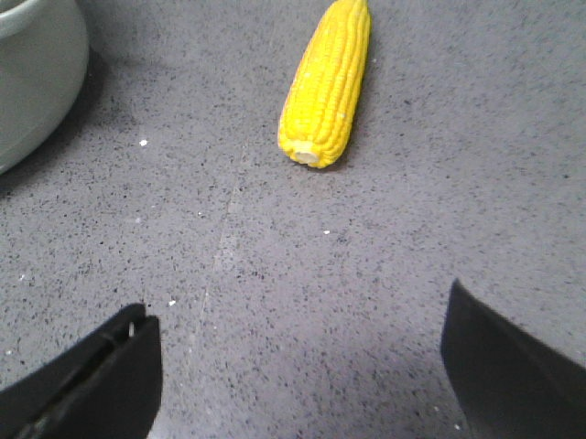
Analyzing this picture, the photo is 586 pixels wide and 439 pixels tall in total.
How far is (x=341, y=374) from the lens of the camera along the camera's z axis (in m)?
0.269

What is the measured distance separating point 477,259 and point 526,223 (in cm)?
4.5

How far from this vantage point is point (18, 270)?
1.011 ft

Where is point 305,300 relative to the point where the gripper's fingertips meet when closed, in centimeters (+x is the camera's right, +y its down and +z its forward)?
(0.7, 2.7, 17.4)

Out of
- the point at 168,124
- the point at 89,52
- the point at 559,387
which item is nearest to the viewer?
the point at 559,387

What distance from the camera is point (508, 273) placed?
0.295 metres

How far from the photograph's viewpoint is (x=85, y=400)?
0.262 ft

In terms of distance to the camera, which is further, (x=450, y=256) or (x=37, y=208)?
(x=37, y=208)

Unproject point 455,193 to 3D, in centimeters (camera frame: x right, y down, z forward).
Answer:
(11.8, -1.1, 32.4)

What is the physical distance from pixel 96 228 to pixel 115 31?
202 mm

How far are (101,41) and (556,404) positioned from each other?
0.440 meters

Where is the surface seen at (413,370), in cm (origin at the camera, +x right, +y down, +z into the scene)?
(7.3, 9.6, 26.9)

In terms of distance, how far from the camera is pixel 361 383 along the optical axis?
266 millimetres

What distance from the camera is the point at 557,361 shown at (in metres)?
0.081

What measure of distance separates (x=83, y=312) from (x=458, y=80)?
0.332 metres

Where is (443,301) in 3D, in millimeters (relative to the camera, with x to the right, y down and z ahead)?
(97, 59, 287)

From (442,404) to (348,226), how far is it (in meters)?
0.123

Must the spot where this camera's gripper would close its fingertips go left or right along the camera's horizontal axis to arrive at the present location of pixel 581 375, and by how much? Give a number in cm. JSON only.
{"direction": "right", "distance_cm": 4.6}

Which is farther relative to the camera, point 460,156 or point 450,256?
point 460,156

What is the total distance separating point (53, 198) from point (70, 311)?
0.295 ft

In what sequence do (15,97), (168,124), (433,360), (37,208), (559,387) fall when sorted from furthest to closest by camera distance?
(168,124)
(37,208)
(15,97)
(433,360)
(559,387)

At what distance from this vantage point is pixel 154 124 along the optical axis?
1.192ft

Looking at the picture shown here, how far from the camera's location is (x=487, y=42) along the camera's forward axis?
0.394m

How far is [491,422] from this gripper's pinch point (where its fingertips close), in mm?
46

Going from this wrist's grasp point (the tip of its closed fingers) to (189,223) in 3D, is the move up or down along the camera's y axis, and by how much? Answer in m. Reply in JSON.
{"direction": "up", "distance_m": 0.021}

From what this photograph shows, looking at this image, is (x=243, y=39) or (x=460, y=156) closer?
(x=460, y=156)

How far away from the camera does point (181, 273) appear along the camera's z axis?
30.3cm
